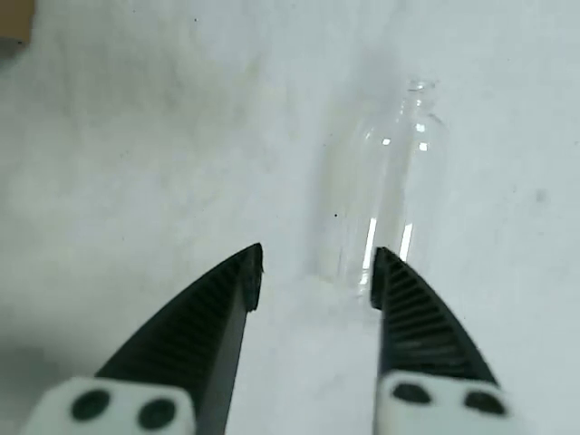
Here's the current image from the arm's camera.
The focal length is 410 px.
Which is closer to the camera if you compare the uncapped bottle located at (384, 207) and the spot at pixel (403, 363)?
The spot at pixel (403, 363)
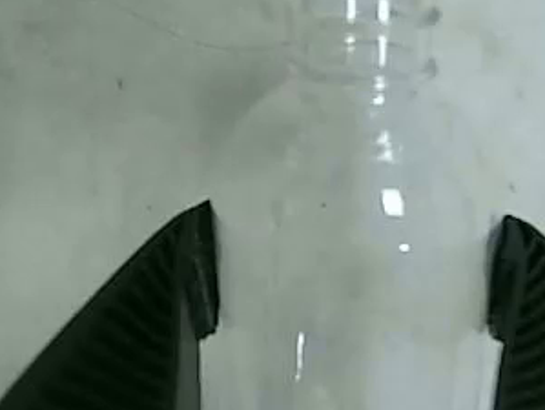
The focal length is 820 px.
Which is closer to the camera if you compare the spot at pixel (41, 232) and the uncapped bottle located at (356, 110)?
The uncapped bottle located at (356, 110)
